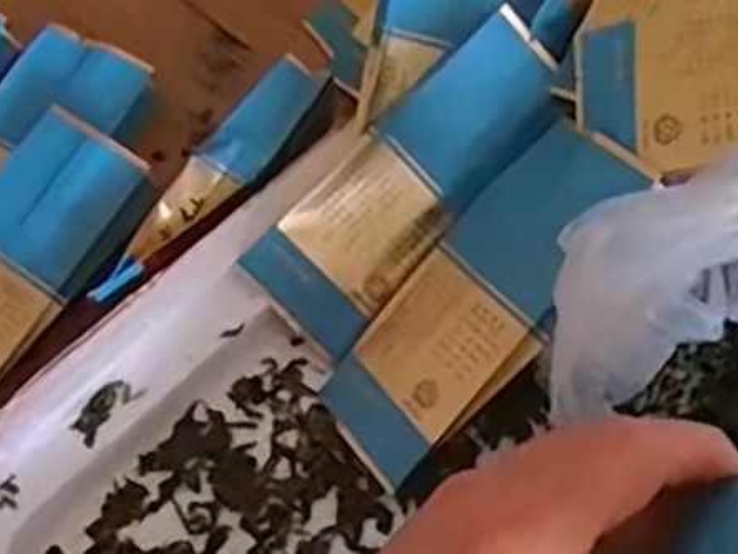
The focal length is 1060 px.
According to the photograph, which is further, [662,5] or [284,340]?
[284,340]

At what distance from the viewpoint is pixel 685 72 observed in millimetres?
330

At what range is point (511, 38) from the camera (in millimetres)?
364

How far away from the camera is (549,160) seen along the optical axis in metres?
0.356

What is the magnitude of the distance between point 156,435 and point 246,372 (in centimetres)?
3.8

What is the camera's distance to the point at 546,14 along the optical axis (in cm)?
36.9

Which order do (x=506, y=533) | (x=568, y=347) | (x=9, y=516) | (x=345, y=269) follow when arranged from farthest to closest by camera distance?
(x=345, y=269), (x=9, y=516), (x=568, y=347), (x=506, y=533)

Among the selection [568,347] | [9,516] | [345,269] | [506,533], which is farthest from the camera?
[345,269]

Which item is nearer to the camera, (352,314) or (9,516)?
(9,516)

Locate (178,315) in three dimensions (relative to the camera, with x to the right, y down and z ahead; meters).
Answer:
(-0.066, 0.013, 0.365)

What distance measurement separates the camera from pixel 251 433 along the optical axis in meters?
0.368

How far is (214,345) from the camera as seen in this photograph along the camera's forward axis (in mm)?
365

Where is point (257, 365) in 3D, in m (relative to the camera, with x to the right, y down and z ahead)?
(-0.040, 0.032, 0.378)

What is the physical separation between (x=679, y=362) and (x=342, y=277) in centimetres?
11.7

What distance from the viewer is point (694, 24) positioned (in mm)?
336

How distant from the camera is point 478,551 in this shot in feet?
0.825

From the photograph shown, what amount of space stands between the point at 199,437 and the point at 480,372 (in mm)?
103

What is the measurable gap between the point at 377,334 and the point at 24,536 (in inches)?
5.22

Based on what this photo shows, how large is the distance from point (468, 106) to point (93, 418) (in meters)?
0.165

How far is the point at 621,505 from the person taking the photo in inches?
10.06

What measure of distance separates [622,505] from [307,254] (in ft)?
0.503

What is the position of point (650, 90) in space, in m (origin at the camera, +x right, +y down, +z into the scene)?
(0.090, -0.059, 0.335)
